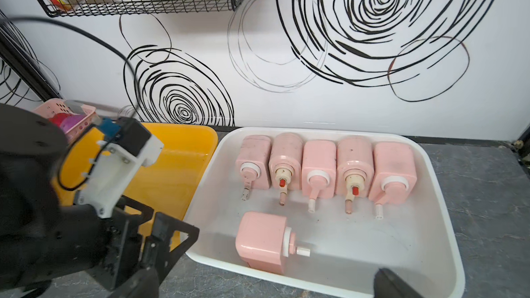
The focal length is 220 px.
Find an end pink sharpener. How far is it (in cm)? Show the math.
Location: (265, 240)
Endpoints: (242, 259), (287, 227)
Span in pixels = √((287 − 242)² + (259 − 227)²) = 55 px
Physical span ≈ 7.4 cm
Depth = focal length × physical span ÷ span in pixels = 220 × 7.4 ÷ 55 = 29.6 cm
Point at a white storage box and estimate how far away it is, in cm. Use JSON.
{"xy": [408, 242], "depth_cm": 33.3}
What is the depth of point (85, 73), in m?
0.63
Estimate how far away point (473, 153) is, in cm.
41.9
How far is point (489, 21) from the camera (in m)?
0.34
